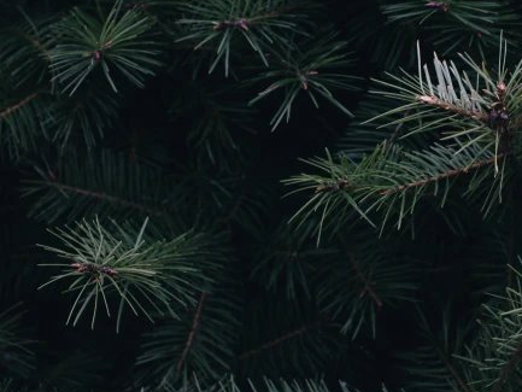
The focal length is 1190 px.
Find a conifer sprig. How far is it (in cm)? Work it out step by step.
Position in the image: (124, 268)
Edges: (44, 264), (200, 273)
Size in pixels = sqrt((200 - 44)**2 + (273 - 264)**2) = 156 px
Actual size ~ 7.4 cm
Distance = focal length * actual size / size in pixels = 1190 * 7.4 / 156 = 56.4 cm
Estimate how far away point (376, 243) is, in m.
0.60
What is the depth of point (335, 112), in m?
0.63
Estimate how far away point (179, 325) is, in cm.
61.0
